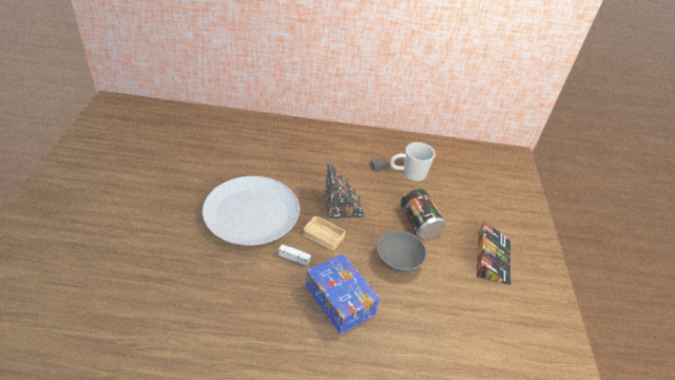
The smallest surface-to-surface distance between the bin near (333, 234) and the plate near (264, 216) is 0.024 metres.
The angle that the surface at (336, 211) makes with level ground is 90 degrees.
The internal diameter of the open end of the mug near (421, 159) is 0.072 metres.
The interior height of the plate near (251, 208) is 0.017 metres.
